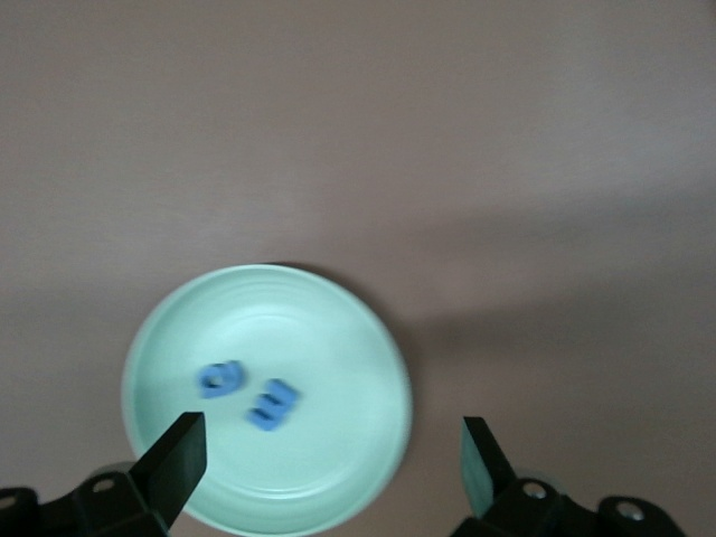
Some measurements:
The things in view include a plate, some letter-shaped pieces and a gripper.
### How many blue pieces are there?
There are two blue pieces.

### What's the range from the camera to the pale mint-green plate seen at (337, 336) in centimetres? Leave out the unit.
31.2

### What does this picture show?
A robot gripper's two dark fingers reach in over a plain surface where a pale green plate holds small blue letter-shaped pieces.

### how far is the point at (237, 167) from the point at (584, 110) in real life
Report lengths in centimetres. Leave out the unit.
24.8

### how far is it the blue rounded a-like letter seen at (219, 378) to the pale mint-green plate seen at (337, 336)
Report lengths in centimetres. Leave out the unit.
9.4

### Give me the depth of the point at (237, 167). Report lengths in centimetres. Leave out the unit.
31.3

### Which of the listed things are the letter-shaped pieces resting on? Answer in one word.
Plate

